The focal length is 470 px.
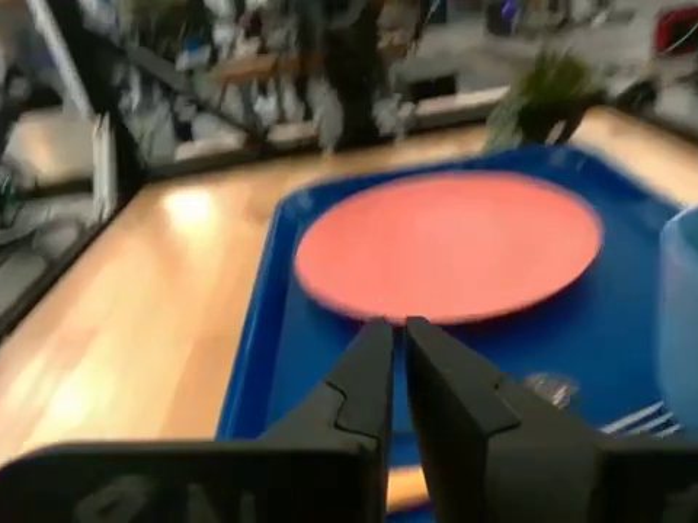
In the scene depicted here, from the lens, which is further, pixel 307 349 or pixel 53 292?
pixel 53 292

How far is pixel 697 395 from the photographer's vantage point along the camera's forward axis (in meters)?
0.206

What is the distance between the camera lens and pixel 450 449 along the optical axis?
7.8 centimetres

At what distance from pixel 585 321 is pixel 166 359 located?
301mm

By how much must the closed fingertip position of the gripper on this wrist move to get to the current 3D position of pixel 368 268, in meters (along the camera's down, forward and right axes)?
(-0.013, 0.292, 0.003)

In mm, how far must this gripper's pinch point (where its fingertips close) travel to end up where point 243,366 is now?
202

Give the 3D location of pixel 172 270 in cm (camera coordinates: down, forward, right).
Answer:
(1.0, 48.3, -18.0)

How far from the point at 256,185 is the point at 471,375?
1.996 ft

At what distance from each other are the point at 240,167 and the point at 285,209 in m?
0.249

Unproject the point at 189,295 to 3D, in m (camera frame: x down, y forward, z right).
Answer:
(0.031, 0.434, -0.145)

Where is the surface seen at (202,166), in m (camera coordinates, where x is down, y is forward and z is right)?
(-0.150, 0.747, -0.230)

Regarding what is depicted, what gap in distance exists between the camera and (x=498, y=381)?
74 millimetres

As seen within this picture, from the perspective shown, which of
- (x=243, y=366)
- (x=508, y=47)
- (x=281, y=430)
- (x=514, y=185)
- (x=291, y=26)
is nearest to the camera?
(x=281, y=430)

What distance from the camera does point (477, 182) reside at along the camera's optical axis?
48.7 centimetres

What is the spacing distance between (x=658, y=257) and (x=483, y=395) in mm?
355

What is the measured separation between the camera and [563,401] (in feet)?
0.820

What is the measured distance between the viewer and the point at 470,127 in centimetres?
70.2

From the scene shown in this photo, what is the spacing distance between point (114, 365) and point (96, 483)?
0.372 m

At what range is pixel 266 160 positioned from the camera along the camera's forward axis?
2.412 ft

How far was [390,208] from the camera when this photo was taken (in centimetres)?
48.4

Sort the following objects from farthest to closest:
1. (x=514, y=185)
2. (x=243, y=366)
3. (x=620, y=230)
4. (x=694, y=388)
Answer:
(x=514, y=185), (x=620, y=230), (x=243, y=366), (x=694, y=388)

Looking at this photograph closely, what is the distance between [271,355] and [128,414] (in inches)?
3.97

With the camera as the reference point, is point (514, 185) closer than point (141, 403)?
No

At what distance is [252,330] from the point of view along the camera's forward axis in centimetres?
31.7

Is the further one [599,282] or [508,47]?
[508,47]

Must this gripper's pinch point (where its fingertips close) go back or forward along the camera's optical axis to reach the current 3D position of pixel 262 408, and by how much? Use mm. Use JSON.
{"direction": "forward", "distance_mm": 178}

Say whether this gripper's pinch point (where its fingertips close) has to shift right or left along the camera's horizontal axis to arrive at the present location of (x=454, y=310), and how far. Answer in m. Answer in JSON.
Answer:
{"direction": "right", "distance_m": 0.058}
